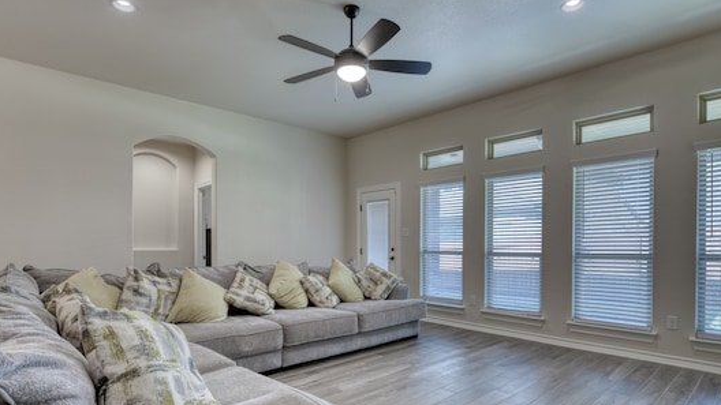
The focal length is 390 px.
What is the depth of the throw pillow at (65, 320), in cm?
178.4
